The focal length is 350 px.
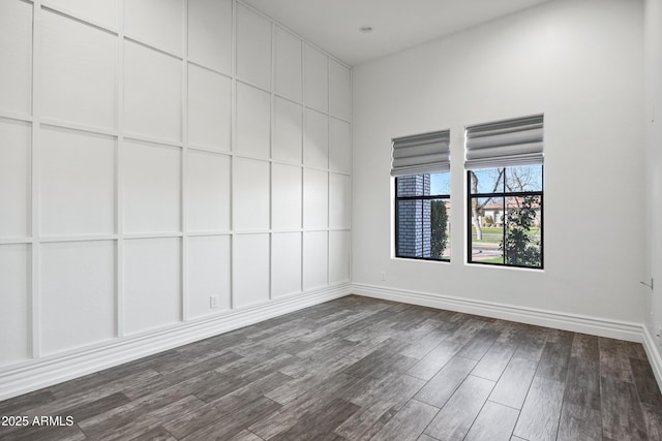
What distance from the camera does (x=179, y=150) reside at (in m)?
3.12

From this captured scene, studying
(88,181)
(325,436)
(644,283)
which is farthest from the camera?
(644,283)

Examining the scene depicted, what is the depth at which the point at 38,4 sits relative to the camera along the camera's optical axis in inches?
92.4

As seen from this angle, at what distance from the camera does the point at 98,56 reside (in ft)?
8.61

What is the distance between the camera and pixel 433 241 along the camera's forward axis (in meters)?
4.68

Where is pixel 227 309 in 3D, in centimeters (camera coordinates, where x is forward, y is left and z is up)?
(351, 105, -90)

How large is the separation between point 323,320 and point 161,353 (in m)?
1.62

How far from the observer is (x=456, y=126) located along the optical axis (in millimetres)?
4238

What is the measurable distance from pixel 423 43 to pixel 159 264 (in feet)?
13.4

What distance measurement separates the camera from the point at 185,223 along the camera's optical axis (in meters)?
3.14

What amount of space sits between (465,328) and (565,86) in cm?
267

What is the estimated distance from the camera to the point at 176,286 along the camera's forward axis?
310 cm

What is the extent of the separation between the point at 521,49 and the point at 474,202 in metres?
1.76

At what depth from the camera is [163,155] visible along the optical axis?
9.86 feet

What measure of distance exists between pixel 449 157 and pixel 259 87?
2.41 meters

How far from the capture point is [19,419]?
1.95 meters

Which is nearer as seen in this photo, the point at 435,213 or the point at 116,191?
the point at 116,191

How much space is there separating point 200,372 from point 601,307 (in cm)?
367

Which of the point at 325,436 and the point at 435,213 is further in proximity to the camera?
the point at 435,213

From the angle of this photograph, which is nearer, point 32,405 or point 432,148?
point 32,405

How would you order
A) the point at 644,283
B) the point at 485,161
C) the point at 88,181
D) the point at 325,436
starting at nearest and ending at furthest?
the point at 325,436 < the point at 88,181 < the point at 644,283 < the point at 485,161

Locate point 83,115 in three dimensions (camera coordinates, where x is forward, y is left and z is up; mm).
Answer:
(2545, 1817, 774)

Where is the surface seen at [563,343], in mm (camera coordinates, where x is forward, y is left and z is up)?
(3148, -2107, -1117)
